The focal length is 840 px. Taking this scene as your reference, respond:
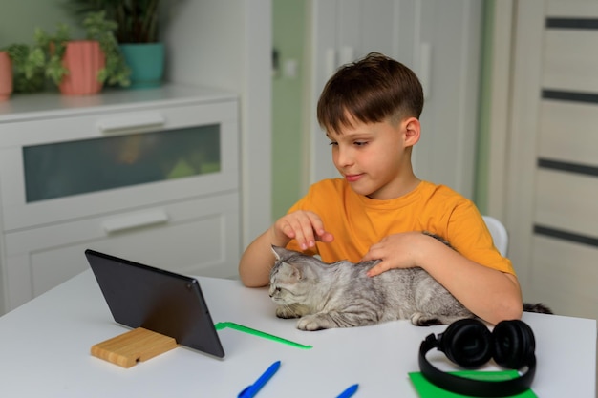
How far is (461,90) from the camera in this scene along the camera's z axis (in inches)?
124

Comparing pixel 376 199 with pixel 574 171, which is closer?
pixel 376 199

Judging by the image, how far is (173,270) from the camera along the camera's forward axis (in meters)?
2.61

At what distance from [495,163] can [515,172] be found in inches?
3.2

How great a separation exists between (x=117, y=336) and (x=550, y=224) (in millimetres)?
2139

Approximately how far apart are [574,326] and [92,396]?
77 centimetres

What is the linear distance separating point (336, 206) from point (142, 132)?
3.43 feet

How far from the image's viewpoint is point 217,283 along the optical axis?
5.12 ft

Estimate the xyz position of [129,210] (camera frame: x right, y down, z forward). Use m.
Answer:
(-0.51, 0.03, 2.51)

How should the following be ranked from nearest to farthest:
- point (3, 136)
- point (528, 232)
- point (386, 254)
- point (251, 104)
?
point (386, 254) < point (3, 136) < point (251, 104) < point (528, 232)

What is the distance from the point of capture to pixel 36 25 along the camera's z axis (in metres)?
2.73

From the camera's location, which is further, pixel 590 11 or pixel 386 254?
pixel 590 11

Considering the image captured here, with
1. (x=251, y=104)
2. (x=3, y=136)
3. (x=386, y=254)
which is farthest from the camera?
(x=251, y=104)

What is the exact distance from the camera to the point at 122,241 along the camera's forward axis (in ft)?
8.21

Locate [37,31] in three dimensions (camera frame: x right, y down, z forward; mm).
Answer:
(-795, -508, 2559)

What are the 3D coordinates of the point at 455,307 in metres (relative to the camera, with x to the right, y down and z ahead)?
(0.26, 0.18, 1.37)

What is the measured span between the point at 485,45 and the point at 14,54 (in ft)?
5.58

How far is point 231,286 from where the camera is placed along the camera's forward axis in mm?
1550

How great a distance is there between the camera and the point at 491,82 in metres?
3.17

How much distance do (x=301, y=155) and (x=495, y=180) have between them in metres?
0.83

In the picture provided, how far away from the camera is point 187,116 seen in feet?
8.48

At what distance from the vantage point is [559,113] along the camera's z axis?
9.80 ft
